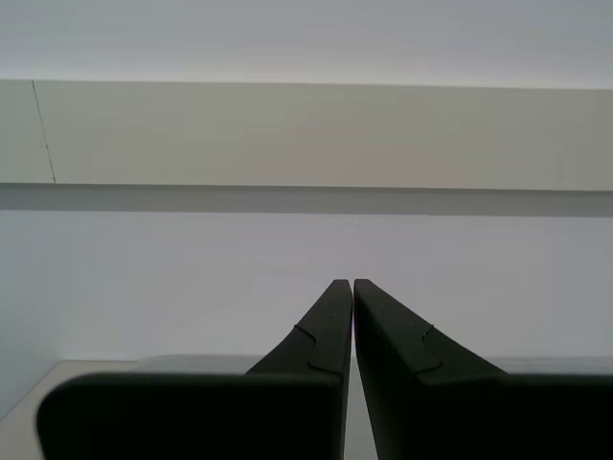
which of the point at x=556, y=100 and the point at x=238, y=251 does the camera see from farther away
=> point at x=238, y=251
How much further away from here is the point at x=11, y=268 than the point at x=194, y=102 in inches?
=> 4.7
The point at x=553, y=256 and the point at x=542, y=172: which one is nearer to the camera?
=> point at x=542, y=172
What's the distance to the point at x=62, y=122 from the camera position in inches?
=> 17.0
